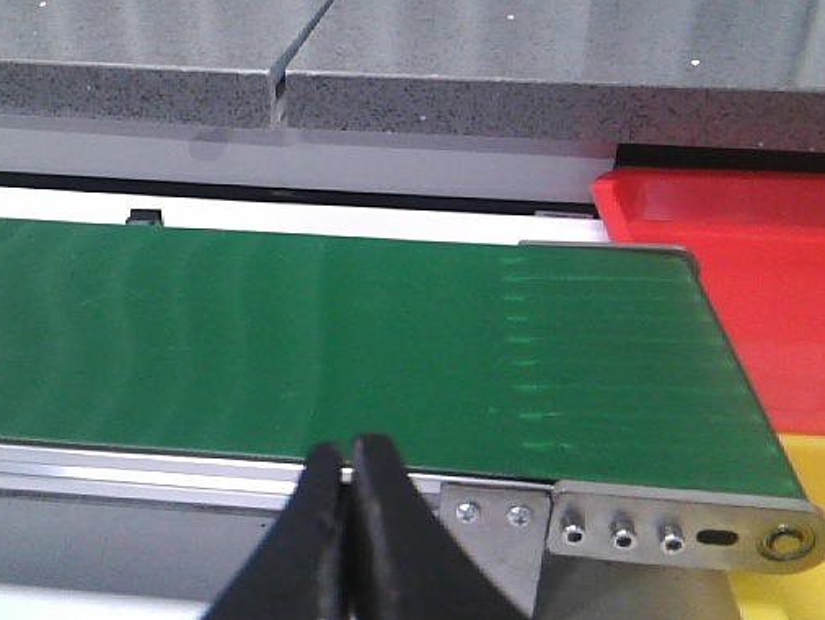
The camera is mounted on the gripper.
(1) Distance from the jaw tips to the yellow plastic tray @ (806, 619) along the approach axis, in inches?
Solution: I'd say 5 inches.
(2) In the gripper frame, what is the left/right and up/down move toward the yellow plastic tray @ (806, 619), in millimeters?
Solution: To center the yellow plastic tray @ (806, 619) on the tool axis, the gripper moves 161 millimeters to the right and 141 millimeters down.
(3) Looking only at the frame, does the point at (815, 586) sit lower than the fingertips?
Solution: Yes.
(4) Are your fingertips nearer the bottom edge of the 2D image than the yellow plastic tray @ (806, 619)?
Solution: No.
